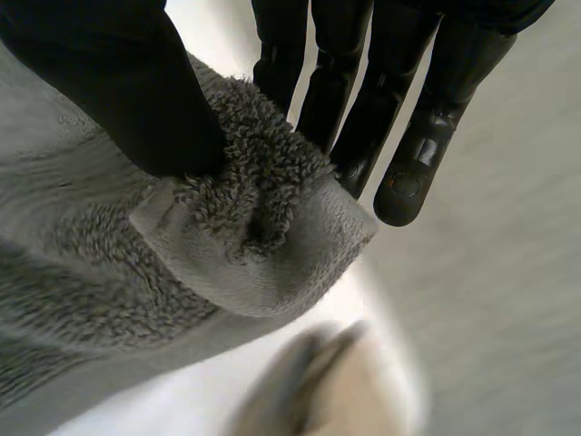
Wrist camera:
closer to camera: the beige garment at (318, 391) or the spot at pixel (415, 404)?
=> the beige garment at (318, 391)
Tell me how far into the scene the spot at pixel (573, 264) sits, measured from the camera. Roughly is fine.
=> Estimated at 487 mm.
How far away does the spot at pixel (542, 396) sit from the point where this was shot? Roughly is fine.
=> Roughly 534 mm.
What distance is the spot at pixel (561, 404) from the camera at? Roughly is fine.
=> Close to 523 mm.
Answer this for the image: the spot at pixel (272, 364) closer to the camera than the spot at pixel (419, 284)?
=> Yes.
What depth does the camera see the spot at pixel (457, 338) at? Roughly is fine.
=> Close to 578 mm.
